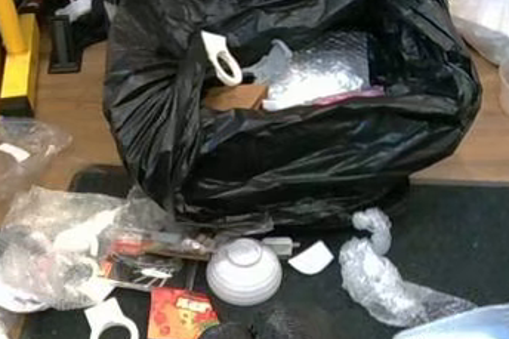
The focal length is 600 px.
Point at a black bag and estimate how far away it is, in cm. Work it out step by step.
Location: (311, 165)
Endpoints: (106, 88), (461, 46)
Apparent span = √((461 - 106)² + (88 - 46)²) = 357 px
Actual span ≈ 48.8 cm
Distance = focal length × actual span / apparent span = 600 × 48.8 / 357 = 82.0 cm
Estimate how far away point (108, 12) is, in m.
0.840
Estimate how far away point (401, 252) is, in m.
0.888
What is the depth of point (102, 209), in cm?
91.5
